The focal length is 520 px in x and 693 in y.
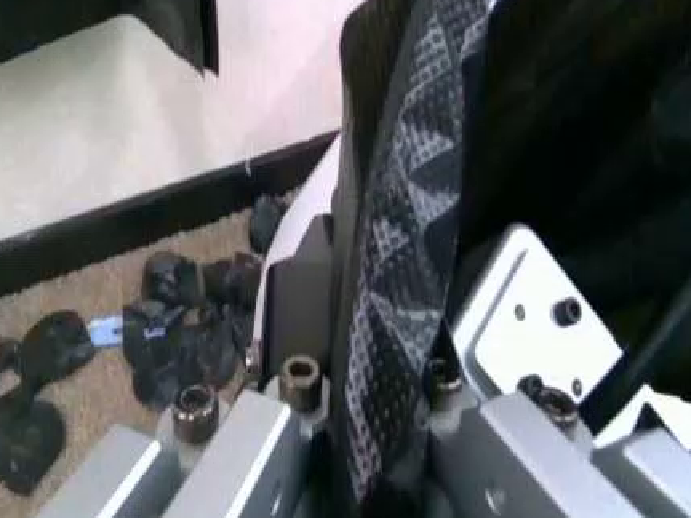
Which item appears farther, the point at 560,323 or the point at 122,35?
the point at 122,35

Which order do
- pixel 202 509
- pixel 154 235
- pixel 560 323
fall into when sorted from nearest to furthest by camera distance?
1. pixel 202 509
2. pixel 560 323
3. pixel 154 235

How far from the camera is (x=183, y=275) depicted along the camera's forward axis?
0.54m

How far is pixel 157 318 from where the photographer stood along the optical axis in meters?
0.51

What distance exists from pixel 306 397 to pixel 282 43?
45.0cm

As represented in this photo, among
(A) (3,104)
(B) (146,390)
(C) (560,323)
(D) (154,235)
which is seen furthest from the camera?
(D) (154,235)

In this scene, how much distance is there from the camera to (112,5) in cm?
37.6

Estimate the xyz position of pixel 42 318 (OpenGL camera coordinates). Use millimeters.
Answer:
(-300, -45, -484)

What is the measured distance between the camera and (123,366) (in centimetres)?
47.9

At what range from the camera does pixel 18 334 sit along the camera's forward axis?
47.1 cm

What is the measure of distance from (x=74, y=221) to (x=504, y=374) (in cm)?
47.2

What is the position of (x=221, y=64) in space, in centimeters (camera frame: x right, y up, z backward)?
(-11.9, 14.0, -48.4)

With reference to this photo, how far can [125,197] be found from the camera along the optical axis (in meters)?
0.51

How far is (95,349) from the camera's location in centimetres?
48.0

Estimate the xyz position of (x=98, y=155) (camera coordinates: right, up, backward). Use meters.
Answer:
(-0.235, 0.074, -0.469)

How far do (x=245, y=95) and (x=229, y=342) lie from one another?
189 mm

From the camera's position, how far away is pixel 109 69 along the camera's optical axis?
42.9 cm

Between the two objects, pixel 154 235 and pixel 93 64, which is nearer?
pixel 93 64

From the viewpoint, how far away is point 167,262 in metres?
0.54

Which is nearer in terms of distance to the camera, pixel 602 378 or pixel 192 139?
pixel 602 378

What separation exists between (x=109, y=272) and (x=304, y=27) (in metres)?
0.28

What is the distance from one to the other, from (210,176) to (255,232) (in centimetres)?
7.0

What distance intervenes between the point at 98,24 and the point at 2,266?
0.21 m
